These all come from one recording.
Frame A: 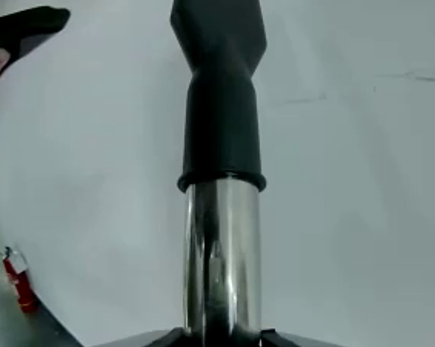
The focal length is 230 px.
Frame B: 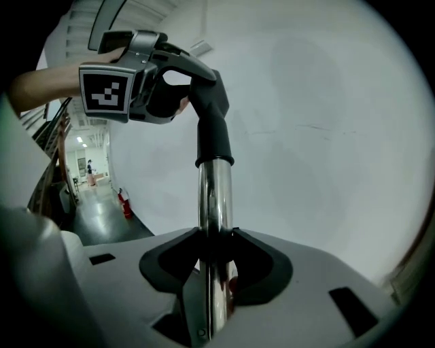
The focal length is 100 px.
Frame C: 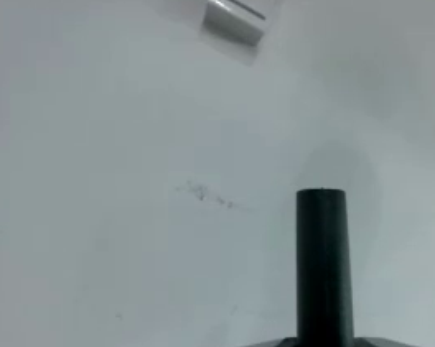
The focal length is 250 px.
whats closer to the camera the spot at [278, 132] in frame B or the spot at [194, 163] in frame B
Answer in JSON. {"estimate": "spot at [278, 132] in frame B"}
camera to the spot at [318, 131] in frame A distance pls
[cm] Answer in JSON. {"estimate_cm": 23.2}
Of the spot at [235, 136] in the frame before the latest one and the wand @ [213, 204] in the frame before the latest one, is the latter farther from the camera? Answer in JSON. {"estimate": false}
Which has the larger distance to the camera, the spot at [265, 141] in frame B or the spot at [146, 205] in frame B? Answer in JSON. {"estimate": "spot at [146, 205] in frame B"}
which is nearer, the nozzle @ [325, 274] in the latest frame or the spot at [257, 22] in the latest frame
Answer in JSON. {"estimate": "nozzle @ [325, 274] in the latest frame"}
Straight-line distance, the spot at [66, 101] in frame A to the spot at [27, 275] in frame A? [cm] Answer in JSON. {"estimate_cm": 122.4}
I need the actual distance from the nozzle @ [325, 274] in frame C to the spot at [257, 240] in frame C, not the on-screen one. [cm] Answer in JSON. {"estimate_cm": 27.5}
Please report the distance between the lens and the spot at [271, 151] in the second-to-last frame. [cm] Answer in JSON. {"estimate_cm": 25.0}
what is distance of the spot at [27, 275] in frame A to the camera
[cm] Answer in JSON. {"estimate_cm": 108.0}
